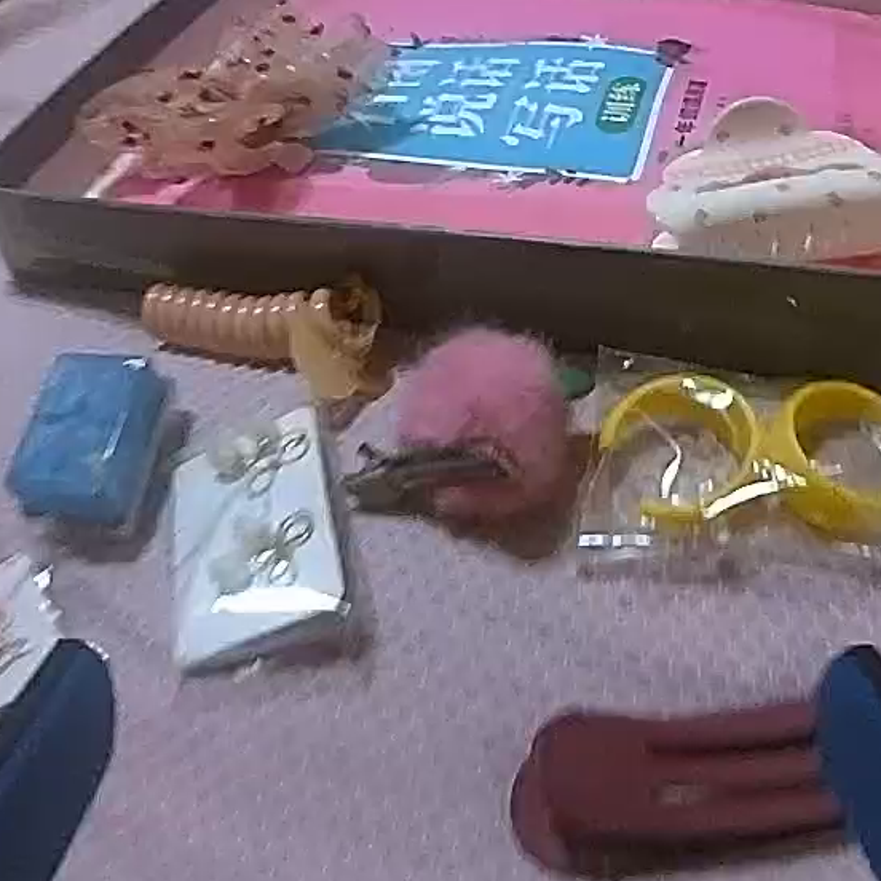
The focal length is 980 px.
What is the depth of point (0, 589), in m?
0.22
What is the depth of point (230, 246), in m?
0.26
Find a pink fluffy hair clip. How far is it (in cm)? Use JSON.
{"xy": [478, 410], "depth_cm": 19.8}
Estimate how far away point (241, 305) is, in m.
0.26
